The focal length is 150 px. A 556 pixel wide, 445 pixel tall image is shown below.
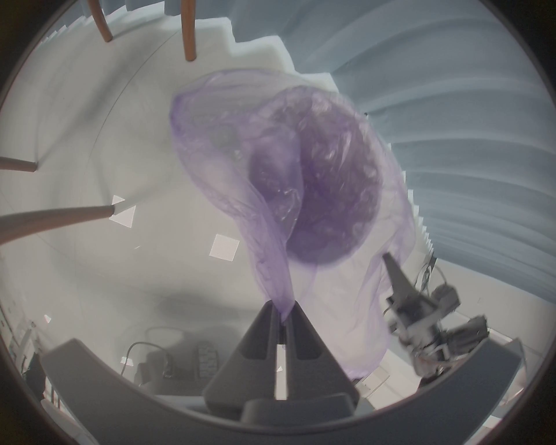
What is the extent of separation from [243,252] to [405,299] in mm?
356

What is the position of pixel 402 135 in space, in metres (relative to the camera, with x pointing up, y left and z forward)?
(0.294, -0.420, 0.368)

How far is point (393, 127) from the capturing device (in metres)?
0.374

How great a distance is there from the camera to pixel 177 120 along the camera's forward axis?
25.4 cm

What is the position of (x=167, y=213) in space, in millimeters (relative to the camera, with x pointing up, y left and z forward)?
(22, 252, 295)

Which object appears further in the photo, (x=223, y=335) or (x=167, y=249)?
(x=223, y=335)

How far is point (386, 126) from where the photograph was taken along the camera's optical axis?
1.293 feet

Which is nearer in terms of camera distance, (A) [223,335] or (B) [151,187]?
(B) [151,187]

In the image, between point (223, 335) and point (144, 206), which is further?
point (223, 335)

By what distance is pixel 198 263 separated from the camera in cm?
34.5

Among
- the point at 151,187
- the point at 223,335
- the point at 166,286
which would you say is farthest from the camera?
the point at 223,335

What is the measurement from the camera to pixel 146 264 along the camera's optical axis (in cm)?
28.7

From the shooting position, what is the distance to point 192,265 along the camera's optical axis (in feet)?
1.113

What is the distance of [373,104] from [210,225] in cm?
57.4

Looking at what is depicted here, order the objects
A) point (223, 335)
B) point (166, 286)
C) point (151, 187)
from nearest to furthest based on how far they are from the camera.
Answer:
point (151, 187), point (166, 286), point (223, 335)

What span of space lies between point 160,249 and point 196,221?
0.376 feet

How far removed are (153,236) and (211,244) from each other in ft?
0.464

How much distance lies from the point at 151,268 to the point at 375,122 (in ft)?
2.711

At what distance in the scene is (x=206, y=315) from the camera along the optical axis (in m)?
0.376

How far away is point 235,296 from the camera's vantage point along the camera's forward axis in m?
0.406

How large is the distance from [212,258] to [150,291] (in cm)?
19.9

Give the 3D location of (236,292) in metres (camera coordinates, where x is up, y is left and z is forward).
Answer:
(-0.201, 0.119, 0.405)

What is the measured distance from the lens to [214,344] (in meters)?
0.399
